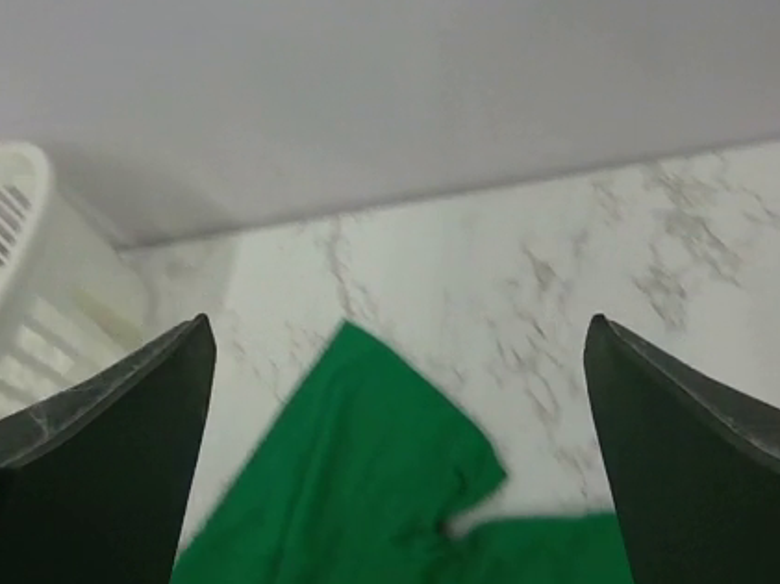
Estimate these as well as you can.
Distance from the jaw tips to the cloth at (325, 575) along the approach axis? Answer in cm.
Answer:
4.5
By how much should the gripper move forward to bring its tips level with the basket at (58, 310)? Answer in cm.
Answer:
21.3
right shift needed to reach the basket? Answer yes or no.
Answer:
no
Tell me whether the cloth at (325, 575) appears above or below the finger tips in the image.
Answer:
below
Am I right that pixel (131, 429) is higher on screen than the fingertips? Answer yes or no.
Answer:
no
